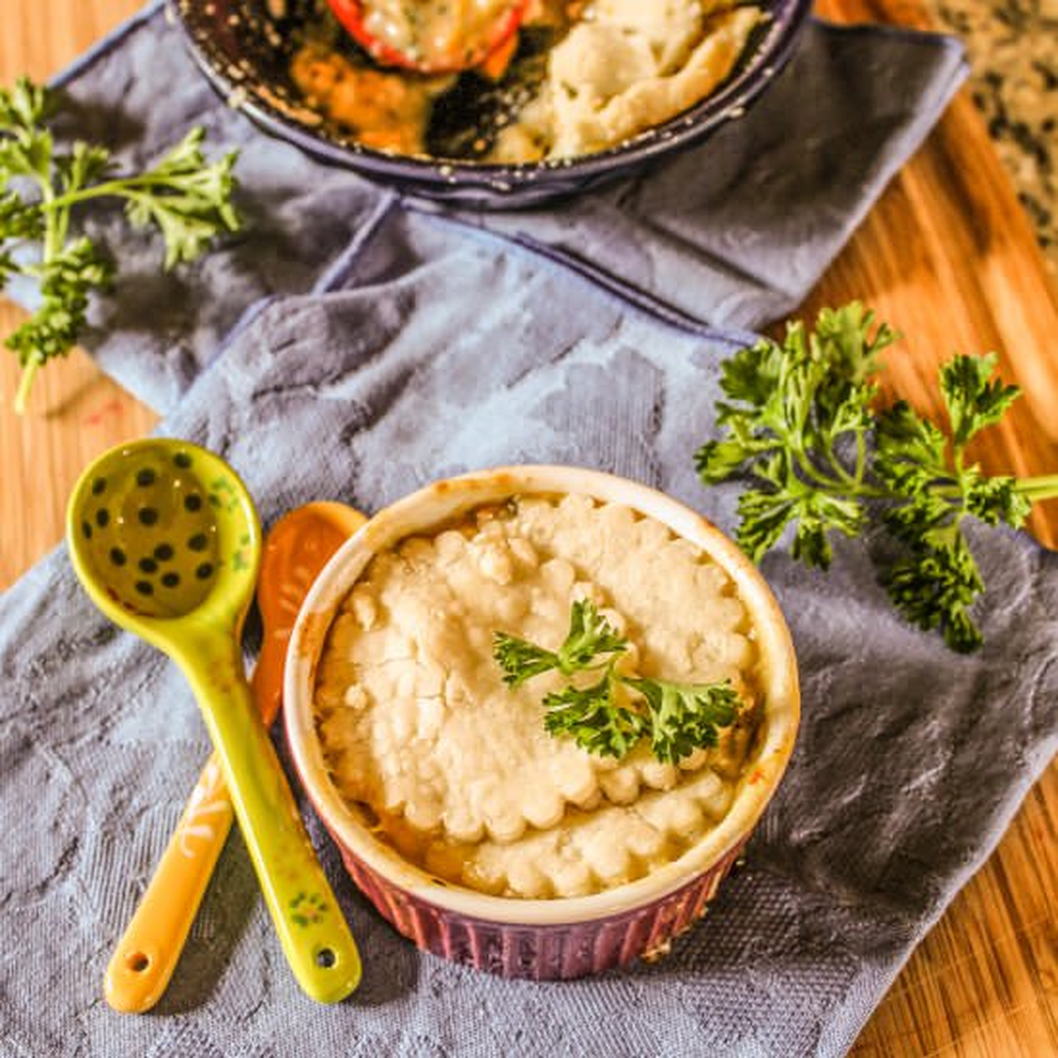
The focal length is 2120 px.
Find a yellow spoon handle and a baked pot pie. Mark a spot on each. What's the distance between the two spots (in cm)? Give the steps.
Yellow spoon handle: at (185, 872), depth ≈ 43.5 cm
Baked pot pie: at (485, 737), depth ≈ 40.9 cm
Difference in the image plane ≈ 6.9 cm
Depth difference = 43.5 - 40.9 = 2.6 cm
Total distance = √(difference in the image plane² + depth difference²) = √(6.9² + 2.6²) = 7.4 cm
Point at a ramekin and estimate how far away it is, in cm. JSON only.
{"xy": [572, 916], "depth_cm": 39.0}
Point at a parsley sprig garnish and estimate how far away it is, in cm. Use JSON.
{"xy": [610, 693], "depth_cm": 40.5}
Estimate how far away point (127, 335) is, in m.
0.522
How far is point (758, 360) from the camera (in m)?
0.481
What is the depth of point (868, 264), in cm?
53.5
